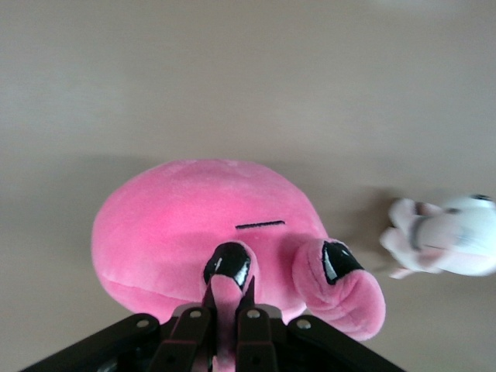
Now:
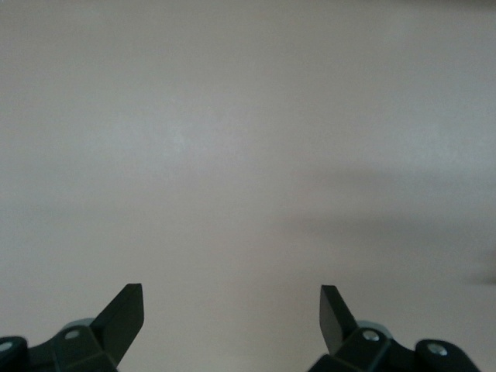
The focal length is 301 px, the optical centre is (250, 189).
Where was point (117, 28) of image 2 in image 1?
out of view
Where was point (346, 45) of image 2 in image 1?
out of view
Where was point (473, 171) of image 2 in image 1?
[312, 122]
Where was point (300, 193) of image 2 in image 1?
[104, 141]
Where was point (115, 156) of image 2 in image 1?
out of view
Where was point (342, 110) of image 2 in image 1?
[159, 31]
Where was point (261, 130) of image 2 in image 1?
[39, 47]
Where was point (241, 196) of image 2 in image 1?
[15, 143]
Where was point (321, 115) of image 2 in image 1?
[129, 35]
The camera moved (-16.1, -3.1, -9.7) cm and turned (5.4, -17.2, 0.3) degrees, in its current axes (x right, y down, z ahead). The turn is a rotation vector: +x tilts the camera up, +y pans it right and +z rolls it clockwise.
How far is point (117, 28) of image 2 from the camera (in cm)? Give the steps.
Same point in image 1: out of view, so can't triangulate
Depth ≈ 54.9 cm
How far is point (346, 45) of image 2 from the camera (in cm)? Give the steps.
Same point in image 1: out of view, so can't triangulate
Depth ≈ 51.9 cm
